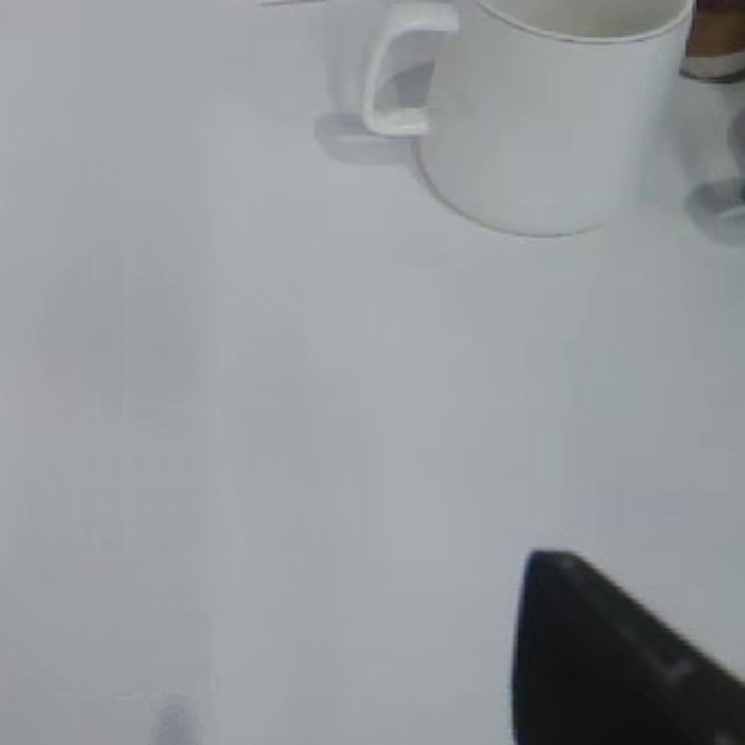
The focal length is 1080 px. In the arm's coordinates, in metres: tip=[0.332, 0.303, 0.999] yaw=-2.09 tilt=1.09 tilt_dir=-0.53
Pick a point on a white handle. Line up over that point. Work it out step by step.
White handle: pixel (404, 20)
Going straight down, the gripper lands: below the image
Error right in the image ≈ 0.065 m
Error up in the image ≈ 0.293 m
Image right, in the arm's axes = (cos(yaw), sin(yaw)) = (cos(-2.09), sin(-2.09)) = (-0.496, -0.868)
Image up, in the arm's axes = (-sin(yaw), cos(yaw)) = (0.868, -0.496)
Move = error right × image right + error up × image up = 0.065 × (-0.496, -0.868) + 0.293 × (0.868, -0.496) = (0.222, -0.202) m
Goal = tip + move = (0.332, 0.303) + (0.222, -0.202) = (0.554, 0.101) m
Distance to move = √(0.222² + (-0.202)²) = 0.300 m
Lined up before moving (within 0.02 m)? 0.300 ≥ 0.02, so no
